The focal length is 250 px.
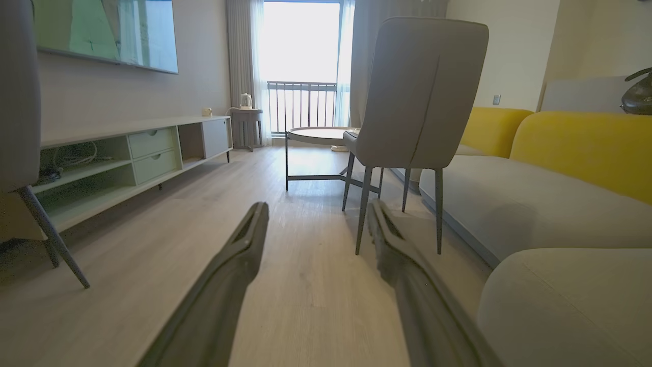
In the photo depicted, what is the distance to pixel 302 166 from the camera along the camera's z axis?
259.7cm

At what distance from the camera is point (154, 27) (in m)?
1.981

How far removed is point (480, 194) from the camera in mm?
1101

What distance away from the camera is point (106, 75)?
1636mm

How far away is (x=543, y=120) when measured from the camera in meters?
1.551

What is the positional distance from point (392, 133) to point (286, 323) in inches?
30.42

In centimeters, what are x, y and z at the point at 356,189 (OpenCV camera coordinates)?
(25.9, 12.0, 197.7)

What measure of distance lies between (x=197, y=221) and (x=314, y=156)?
1857 millimetres

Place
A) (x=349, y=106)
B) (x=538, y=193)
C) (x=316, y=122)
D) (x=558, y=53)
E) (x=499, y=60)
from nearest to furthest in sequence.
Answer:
(x=538, y=193), (x=558, y=53), (x=499, y=60), (x=349, y=106), (x=316, y=122)

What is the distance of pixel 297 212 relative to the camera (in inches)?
61.98

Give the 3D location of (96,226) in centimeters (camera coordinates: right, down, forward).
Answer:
(-126.1, 28.9, 133.1)

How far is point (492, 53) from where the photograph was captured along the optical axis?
8.360 feet

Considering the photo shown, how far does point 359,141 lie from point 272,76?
3196mm

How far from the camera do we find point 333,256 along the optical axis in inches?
44.53

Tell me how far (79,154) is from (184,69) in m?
1.533

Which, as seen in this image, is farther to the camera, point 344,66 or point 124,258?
point 344,66

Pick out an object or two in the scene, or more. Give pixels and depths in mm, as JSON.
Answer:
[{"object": "low TV cabinet", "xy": [132, 153], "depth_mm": 1414}, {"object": "grey chair", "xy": [417, 97], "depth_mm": 907}, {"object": "round table", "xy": [318, 135], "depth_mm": 1559}]

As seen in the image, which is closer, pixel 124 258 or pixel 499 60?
pixel 124 258
